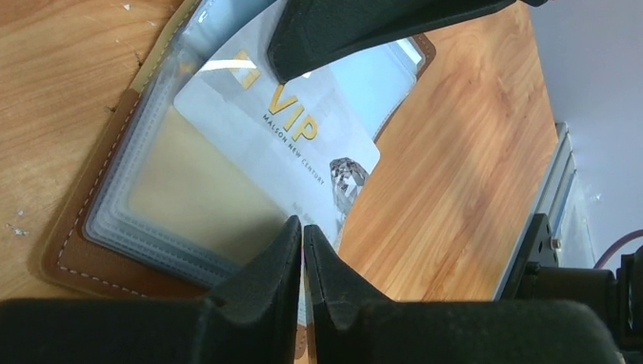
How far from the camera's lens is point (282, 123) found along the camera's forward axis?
149 mm

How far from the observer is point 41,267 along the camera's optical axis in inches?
3.96

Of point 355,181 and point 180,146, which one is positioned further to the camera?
point 355,181

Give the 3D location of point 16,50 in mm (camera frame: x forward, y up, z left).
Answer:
(101, 34, 78)

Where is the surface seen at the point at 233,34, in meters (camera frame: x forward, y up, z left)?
(0.138, 0.050, 0.030)

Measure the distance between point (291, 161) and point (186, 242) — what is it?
0.163ft

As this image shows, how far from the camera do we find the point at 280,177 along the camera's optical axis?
14.8cm

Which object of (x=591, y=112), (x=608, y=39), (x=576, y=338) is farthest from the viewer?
(x=591, y=112)

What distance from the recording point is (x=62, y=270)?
0.103 meters

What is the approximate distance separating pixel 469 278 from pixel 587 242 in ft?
1.371

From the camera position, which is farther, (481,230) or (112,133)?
(481,230)

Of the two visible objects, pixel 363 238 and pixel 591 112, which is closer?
pixel 363 238

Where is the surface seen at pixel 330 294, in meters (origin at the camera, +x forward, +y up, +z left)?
(0.084, -0.023, -0.002)

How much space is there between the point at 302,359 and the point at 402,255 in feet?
0.288

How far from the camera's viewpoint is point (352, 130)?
6.81 inches

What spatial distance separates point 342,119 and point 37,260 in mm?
115

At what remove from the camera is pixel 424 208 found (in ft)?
0.833

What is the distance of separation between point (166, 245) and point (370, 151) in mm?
97

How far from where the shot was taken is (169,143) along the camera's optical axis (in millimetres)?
120

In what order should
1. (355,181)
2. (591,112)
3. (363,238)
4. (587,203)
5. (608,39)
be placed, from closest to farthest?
1. (355,181)
2. (363,238)
3. (608,39)
4. (591,112)
5. (587,203)

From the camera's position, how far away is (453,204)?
28.5cm

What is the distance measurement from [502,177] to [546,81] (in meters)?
0.279

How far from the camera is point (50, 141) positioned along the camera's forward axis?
0.105 metres
